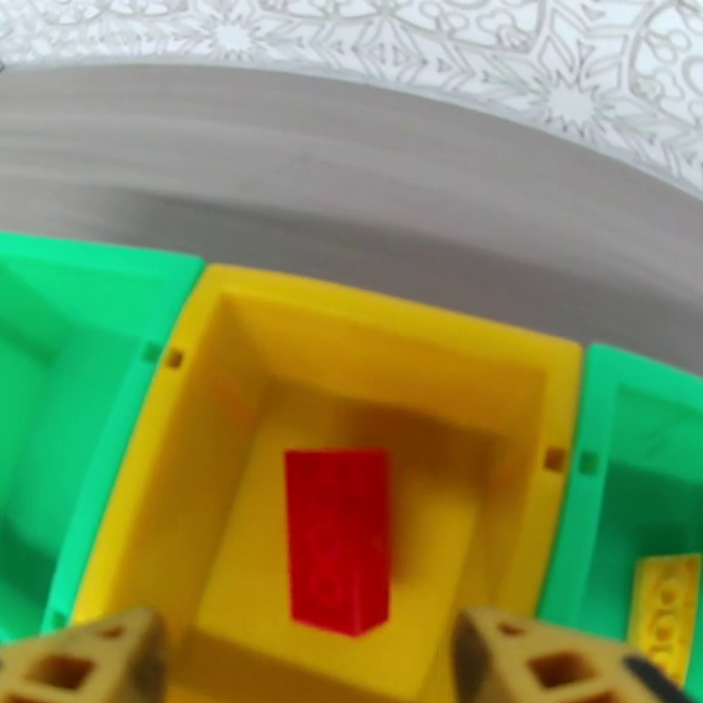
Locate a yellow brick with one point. (x=665, y=604)
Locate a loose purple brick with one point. I can't find the loose purple brick in this picture.
